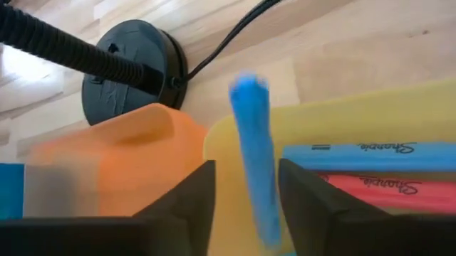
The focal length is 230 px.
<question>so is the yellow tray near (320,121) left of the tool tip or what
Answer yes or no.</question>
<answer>No.</answer>
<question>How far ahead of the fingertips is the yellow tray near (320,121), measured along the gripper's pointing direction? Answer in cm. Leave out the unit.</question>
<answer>6.4</answer>
